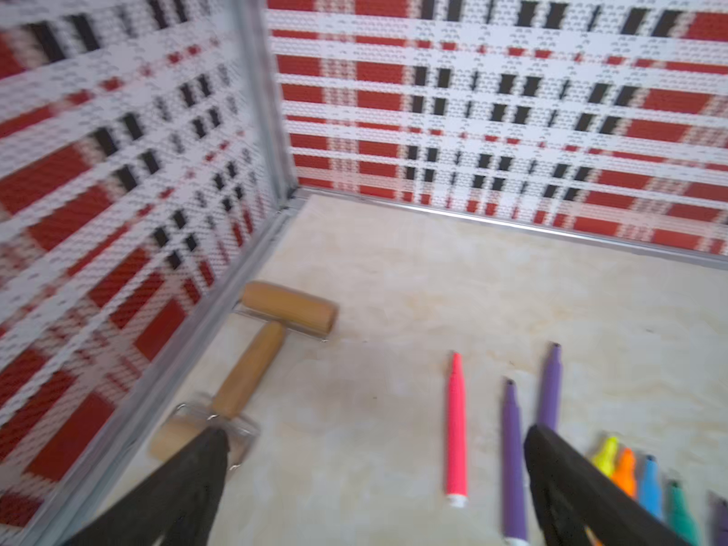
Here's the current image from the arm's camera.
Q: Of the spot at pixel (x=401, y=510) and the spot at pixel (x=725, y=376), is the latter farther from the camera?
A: Yes.
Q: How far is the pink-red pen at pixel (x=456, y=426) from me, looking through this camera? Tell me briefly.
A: Maybe 0.270 m.
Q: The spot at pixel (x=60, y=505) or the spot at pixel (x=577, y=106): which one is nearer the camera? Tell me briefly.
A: The nearer one is the spot at pixel (x=60, y=505).
